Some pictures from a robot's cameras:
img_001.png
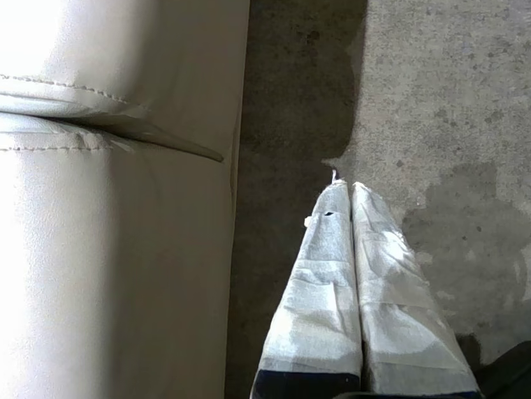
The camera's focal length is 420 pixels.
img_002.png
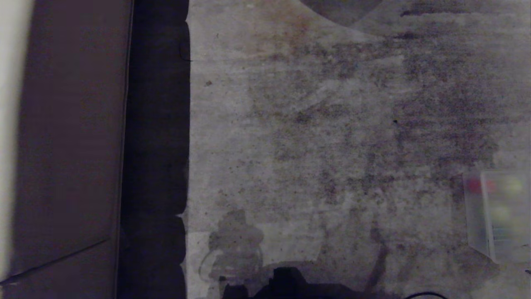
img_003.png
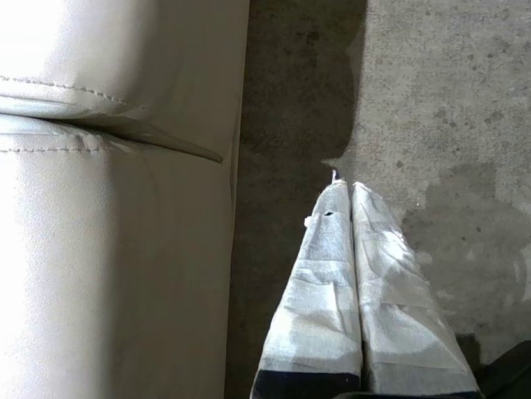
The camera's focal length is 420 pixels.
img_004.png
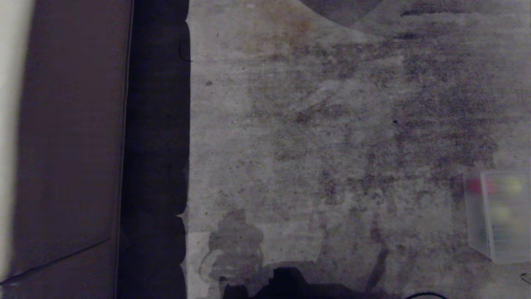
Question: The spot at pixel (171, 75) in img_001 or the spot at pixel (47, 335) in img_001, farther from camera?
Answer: The spot at pixel (171, 75) in img_001.

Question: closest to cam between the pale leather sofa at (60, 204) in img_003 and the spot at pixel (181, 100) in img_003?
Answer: The pale leather sofa at (60, 204) in img_003.

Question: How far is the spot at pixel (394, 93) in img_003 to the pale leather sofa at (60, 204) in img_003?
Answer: ~48.7 cm.

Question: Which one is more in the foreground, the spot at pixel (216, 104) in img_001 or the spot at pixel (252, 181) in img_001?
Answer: The spot at pixel (216, 104) in img_001.

